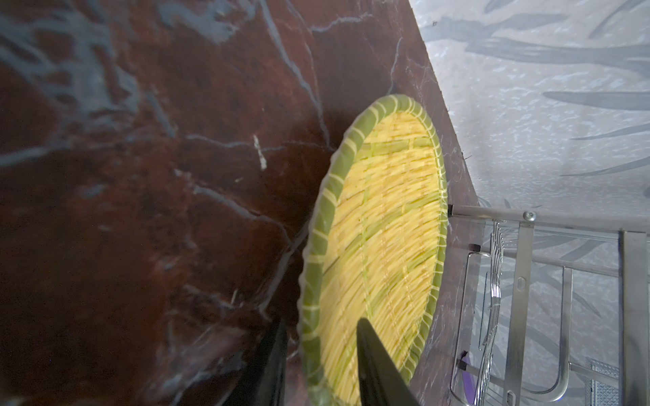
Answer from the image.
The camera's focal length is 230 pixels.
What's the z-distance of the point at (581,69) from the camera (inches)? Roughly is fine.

Roughly 9 in from the viewpoint.

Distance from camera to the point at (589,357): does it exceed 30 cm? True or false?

true

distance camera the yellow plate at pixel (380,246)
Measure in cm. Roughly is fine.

Its depth is about 15 cm.

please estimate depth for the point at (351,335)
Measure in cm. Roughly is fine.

I'd estimate 12 cm.

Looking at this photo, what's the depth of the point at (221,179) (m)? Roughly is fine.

Roughly 0.08 m from the viewpoint.

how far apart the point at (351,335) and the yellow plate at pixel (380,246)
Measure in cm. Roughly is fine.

Straight line: 5 cm.

